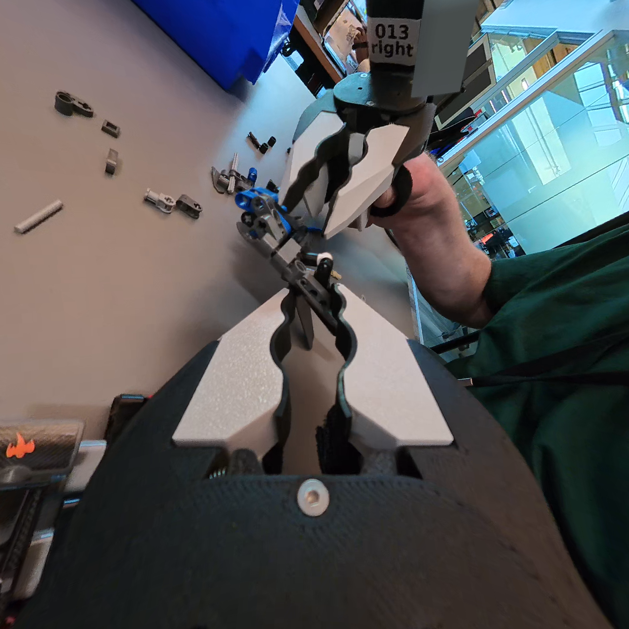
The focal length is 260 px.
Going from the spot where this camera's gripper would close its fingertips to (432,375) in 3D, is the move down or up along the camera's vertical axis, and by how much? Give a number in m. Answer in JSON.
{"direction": "down", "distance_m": 0.034}

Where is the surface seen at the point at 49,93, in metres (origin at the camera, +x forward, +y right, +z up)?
(0.148, -0.149, 0.124)

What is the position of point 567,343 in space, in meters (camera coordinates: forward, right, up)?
(0.256, 0.246, -0.028)

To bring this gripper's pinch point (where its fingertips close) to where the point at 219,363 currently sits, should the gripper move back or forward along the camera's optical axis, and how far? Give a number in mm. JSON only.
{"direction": "back", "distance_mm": 68}

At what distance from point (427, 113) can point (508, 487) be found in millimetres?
227

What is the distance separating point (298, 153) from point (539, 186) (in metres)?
4.499

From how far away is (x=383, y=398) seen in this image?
72mm

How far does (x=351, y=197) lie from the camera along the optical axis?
0.163 metres

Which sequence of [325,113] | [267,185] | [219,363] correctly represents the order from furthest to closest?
1. [267,185]
2. [325,113]
3. [219,363]

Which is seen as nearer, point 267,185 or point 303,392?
point 303,392

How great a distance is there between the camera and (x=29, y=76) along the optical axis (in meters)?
0.144

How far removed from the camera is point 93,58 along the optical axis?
0.181 m

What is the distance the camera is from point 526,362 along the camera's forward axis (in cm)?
26.9

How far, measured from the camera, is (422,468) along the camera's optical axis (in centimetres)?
5.7

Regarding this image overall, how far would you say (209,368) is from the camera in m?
0.082

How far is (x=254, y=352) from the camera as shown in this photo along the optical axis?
0.089 meters

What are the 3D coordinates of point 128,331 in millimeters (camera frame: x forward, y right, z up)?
(125, -88, -8)

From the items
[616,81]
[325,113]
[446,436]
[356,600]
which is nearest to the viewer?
[356,600]

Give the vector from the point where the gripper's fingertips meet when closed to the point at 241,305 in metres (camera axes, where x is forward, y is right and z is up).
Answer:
(0.026, -0.050, -0.009)

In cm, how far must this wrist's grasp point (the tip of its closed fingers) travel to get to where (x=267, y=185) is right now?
16.1

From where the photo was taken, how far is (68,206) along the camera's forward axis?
131 millimetres

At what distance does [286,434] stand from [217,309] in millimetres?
107

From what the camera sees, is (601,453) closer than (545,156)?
Yes

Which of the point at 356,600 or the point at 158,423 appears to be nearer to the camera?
the point at 356,600

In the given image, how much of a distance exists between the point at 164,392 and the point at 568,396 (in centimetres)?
31.3

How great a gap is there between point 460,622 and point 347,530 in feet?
0.058

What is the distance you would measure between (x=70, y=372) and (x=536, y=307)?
395 millimetres
